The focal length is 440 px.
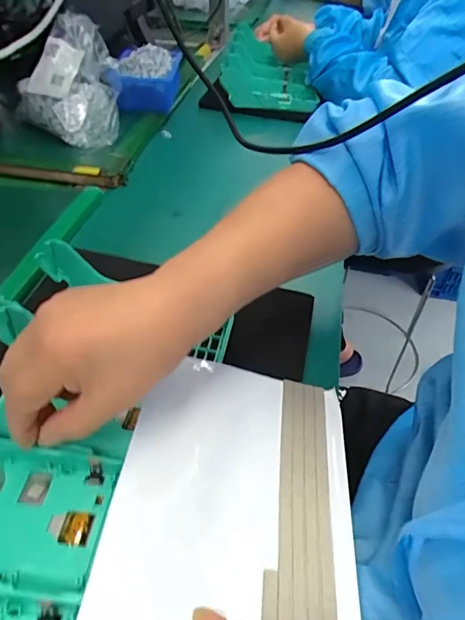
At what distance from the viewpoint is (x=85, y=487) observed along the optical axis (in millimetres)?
281

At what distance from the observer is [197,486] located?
0.897 ft

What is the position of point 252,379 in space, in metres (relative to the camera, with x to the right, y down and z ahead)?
(0.016, 0.053, 0.339)

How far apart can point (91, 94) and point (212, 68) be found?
369 mm

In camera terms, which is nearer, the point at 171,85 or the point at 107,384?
the point at 107,384

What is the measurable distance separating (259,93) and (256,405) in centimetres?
61.6

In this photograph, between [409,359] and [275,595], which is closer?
[275,595]

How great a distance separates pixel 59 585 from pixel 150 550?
0.053 m

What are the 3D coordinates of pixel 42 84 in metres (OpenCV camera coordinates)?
(-0.263, -0.312, 0.611)

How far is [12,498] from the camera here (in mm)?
275

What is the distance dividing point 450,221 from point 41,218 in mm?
456

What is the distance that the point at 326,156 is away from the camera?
291 mm

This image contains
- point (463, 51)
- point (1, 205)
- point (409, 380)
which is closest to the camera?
point (1, 205)

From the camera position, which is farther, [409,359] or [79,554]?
[409,359]

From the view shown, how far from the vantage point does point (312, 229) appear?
0.945 feet

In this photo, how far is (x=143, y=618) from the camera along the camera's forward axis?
8.57 inches

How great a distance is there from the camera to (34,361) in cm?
22.6

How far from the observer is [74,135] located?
0.598 metres

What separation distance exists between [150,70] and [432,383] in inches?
24.47

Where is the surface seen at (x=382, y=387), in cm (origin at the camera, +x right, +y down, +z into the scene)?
(43.7, 22.5, 127.9)

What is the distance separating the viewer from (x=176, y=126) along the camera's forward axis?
2.254 feet

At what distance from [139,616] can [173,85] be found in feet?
2.234

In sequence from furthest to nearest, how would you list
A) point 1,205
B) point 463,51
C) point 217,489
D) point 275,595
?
point 463,51 → point 1,205 → point 217,489 → point 275,595
